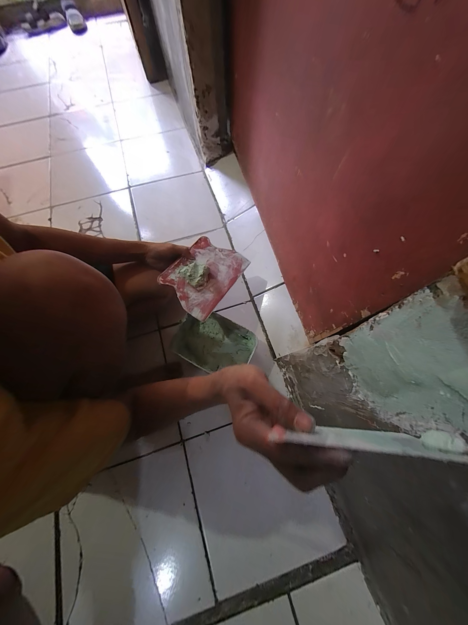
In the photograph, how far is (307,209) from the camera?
0.354 meters

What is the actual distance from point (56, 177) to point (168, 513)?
1.232 m

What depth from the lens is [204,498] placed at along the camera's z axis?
1.480 ft

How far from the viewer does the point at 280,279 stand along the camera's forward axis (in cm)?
57.8

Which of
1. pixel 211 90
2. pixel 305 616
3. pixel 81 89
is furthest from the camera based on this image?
pixel 81 89

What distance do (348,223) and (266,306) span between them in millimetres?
336

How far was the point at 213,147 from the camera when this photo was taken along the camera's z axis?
2.391 ft

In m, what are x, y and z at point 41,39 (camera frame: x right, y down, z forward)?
(-1.221, -1.732, 1.247)

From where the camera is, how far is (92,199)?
0.745 metres

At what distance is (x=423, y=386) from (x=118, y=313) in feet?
1.032

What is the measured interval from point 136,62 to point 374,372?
1.990 metres

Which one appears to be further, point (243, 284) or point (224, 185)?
point (224, 185)

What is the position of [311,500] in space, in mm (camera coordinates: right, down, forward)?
(175, 423, 444)

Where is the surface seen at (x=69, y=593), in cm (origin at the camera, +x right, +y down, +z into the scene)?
(-33.3, 56.8, 39.7)

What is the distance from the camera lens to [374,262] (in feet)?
0.788

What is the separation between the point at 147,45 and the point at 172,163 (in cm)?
65.8

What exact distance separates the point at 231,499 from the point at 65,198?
1131mm

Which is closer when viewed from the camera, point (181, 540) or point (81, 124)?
point (181, 540)

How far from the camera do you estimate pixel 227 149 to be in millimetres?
752

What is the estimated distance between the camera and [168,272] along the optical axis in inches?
17.81

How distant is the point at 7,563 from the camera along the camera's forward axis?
41.4 centimetres

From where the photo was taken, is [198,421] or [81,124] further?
[81,124]

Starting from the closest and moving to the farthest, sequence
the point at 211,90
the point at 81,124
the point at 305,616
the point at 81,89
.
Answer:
the point at 305,616
the point at 211,90
the point at 81,124
the point at 81,89
